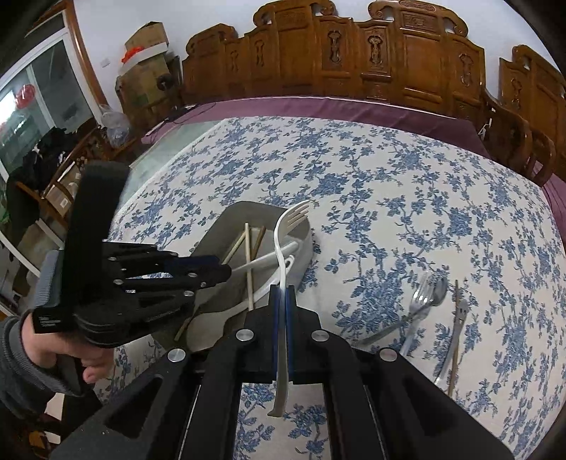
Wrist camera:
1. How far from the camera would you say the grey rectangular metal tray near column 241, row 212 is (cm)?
30.0 cm
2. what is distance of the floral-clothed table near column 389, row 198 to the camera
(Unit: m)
0.317 m
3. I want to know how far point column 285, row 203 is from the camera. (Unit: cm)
35.1 cm
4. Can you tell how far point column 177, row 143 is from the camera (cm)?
65.3 cm
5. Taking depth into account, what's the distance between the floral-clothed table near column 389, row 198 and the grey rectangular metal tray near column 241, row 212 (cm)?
23.3 cm
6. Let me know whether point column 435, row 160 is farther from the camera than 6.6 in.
Yes
